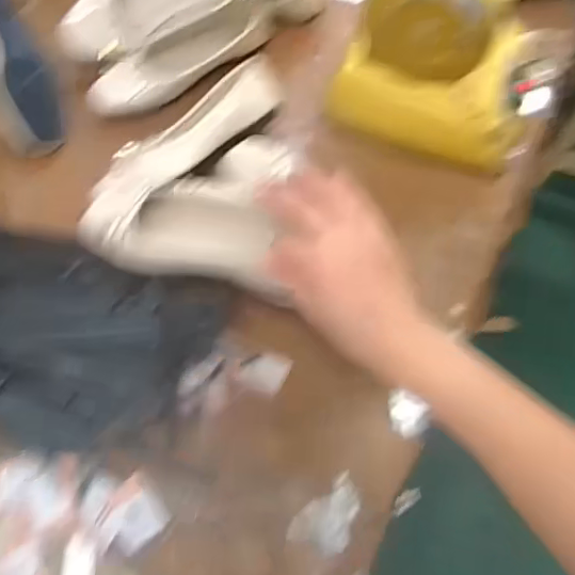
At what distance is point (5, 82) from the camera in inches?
25.43

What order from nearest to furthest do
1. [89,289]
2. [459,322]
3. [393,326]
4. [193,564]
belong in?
[393,326], [193,564], [89,289], [459,322]

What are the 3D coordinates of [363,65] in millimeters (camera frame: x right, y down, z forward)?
(77, -242, 673)

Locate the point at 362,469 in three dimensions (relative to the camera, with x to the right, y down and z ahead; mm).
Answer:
(59, 155, 541)

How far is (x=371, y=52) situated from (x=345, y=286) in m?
0.352

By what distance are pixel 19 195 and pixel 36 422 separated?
0.295m

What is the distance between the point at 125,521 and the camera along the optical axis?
0.494 meters

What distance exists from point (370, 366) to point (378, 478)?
0.151 meters

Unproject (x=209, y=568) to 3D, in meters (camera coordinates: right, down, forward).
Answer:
(-0.065, 0.224, 0.488)

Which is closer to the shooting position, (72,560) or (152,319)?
(72,560)

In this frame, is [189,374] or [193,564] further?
[189,374]

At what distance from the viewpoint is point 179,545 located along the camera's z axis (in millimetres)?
491

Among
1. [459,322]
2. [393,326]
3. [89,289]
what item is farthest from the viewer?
[459,322]

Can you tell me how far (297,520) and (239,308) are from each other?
0.194 m

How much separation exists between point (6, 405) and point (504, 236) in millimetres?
561

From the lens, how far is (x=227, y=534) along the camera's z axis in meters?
0.500

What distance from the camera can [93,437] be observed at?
20.35 inches

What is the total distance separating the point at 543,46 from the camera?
2.759ft

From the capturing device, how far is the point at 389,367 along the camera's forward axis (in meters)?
0.436

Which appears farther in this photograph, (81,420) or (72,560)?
(81,420)

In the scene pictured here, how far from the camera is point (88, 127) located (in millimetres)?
697

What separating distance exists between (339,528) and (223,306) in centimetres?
21.7

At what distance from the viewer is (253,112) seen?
0.664 meters
